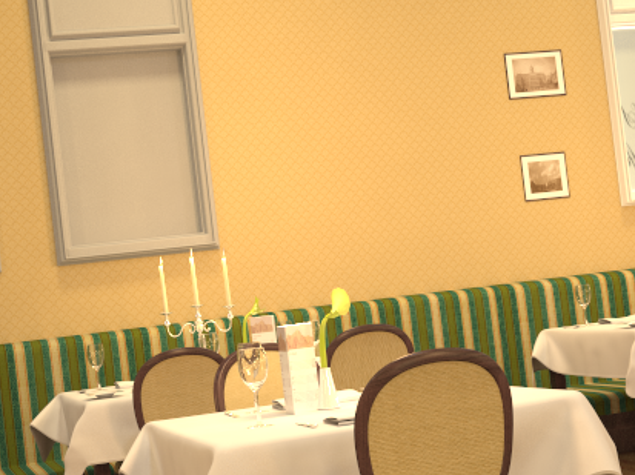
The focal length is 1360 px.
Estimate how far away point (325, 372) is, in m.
4.216
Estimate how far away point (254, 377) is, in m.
4.420
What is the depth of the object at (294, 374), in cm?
430.5
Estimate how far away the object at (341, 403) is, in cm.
450.6
